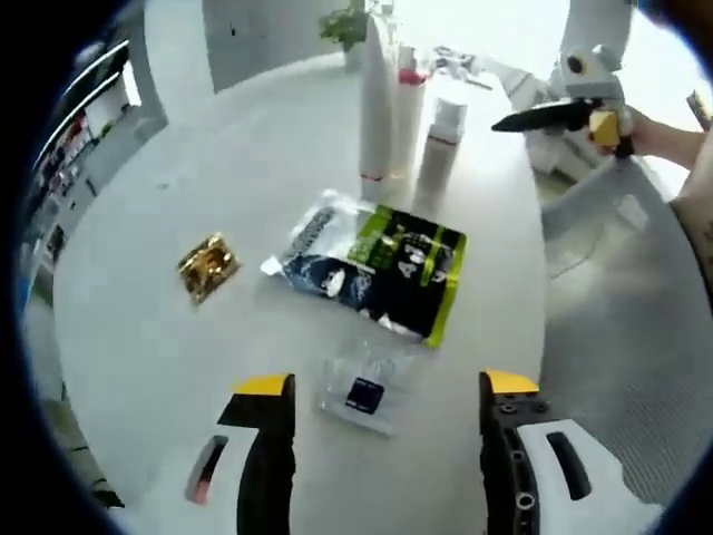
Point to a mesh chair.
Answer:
(624, 323)

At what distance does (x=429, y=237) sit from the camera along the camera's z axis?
0.217m

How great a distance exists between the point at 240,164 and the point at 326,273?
24.8 centimetres

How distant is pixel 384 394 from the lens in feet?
0.492

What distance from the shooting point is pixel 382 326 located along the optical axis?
0.175 m

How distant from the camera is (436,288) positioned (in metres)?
0.191

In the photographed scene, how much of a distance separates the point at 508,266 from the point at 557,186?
2.141 metres

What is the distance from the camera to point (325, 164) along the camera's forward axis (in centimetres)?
27.5

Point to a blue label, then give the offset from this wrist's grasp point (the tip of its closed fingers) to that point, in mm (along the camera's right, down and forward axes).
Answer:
(362,392), offset (-8, 32, 25)

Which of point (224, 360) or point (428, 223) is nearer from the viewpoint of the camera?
point (224, 360)

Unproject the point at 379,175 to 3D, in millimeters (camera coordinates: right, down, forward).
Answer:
(1, -93, 212)

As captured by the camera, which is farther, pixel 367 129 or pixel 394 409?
pixel 367 129

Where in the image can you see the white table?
(145, 334)

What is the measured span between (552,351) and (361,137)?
0.853 ft

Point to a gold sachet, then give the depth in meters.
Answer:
(208, 265), 0.191 meters

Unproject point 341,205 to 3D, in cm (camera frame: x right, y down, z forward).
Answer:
(-3.8, -7.0, 23.4)

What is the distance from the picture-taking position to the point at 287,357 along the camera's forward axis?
15.8 centimetres

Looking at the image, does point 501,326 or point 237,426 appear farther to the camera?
point 501,326

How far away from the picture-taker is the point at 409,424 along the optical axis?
0.458 ft

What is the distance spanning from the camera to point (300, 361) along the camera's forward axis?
158 mm

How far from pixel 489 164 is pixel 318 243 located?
0.283 meters
